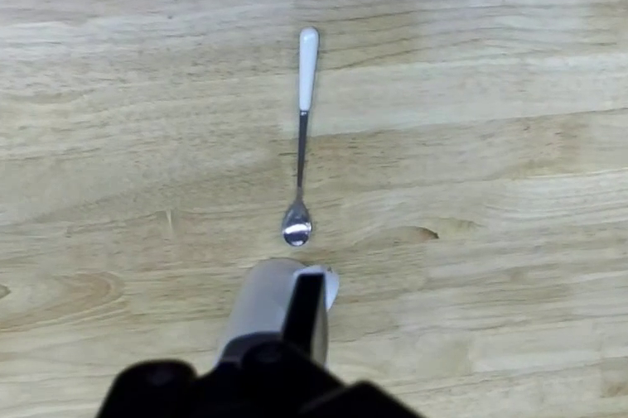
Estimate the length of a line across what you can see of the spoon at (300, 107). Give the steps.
True span ≈ 17.7 cm
Edges: (296, 246), (303, 29)
Apparent span = √((303 − 296)² + (246 − 29)²) = 217 px
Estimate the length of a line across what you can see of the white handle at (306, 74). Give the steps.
True span ≈ 6.1 cm
Edges: (304, 110), (310, 27)
Apparent span = √((310 − 304)² + (110 − 27)²) = 83 px
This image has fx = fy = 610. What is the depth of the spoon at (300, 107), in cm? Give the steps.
Depth = focal length × true span ÷ apparent span = 610 × 17.7 ÷ 217 = 49.8 cm
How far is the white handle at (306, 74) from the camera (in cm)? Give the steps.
Depth = focal length × true span ÷ apparent span = 610 × 6.1 ÷ 83 = 44.8 cm
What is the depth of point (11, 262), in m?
0.509
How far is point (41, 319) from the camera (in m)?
0.535
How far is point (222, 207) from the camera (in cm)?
50.3
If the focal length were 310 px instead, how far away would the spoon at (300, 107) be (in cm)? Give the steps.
Depth = focal length × true span ÷ apparent span = 310 × 17.7 ÷ 217 = 25.3 cm
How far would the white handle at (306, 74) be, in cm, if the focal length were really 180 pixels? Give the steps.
Depth = focal length × true span ÷ apparent span = 180 × 6.1 ÷ 83 = 13.2 cm
